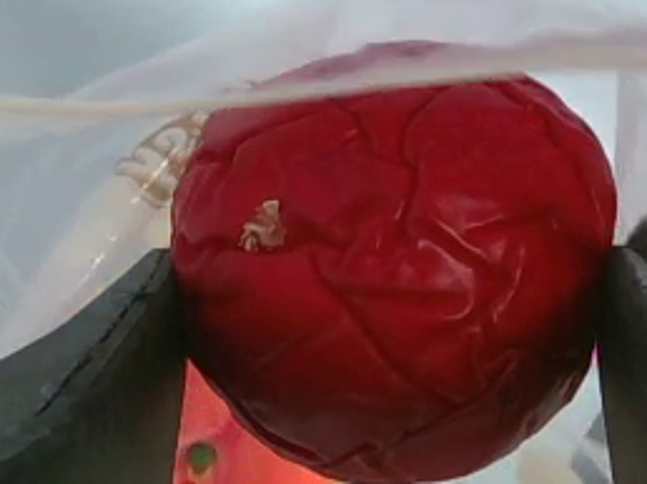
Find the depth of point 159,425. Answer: ~12.8 cm
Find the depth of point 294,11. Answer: ~34.3 cm
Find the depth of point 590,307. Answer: ~13.2 cm
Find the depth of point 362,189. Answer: ~12.0 cm
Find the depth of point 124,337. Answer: ~11.4 cm
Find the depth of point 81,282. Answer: ~33.6 cm
